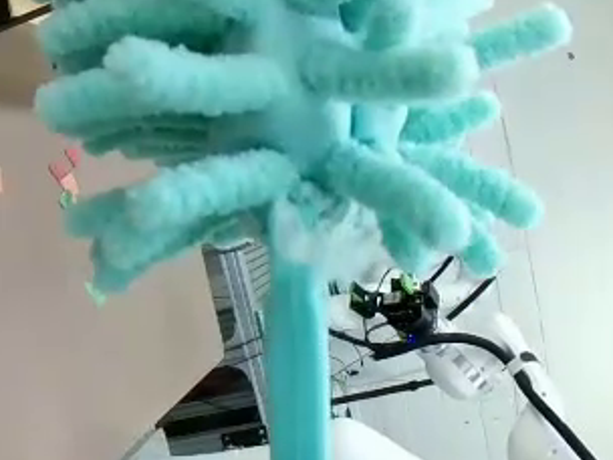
depth of the point at column 571, row 160	3.6 m
distance between the point at column 599, row 362 and the teal chenille duster at pixel column 275, row 67	4.0 m
3D distance between the point at column 121, row 109 and the point at column 571, row 160	3.8 m
less depth (the point at column 232, row 285 vs the point at column 121, row 109)	the point at column 121, row 109
depth to the teal chenille duster at pixel column 275, row 67	0.1 m
the point at column 591, row 358 depth estimate	3.7 m
proximity winner the point at column 9, row 13 vs the point at column 607, row 101	the point at column 9, row 13
